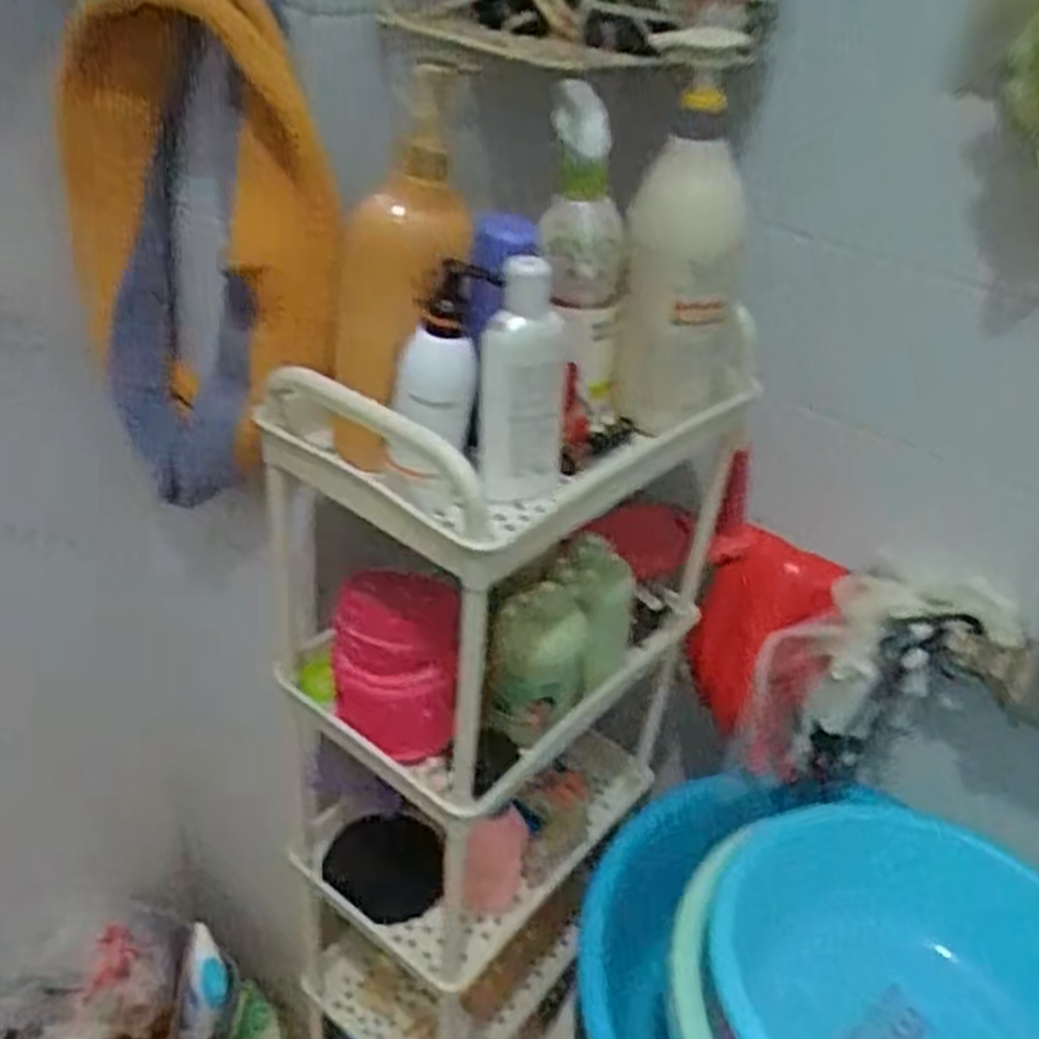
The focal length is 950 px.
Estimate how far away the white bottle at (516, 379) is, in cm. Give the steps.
Edges: (527, 255), (519, 504)
Actual size ≈ 15.9 cm
Size in the image = √((527 − 519)² + (504 − 255)²) = 249 px
Depth = focal length × actual size ÷ size in the image = 950 × 15.9 ÷ 249 = 60.7 cm
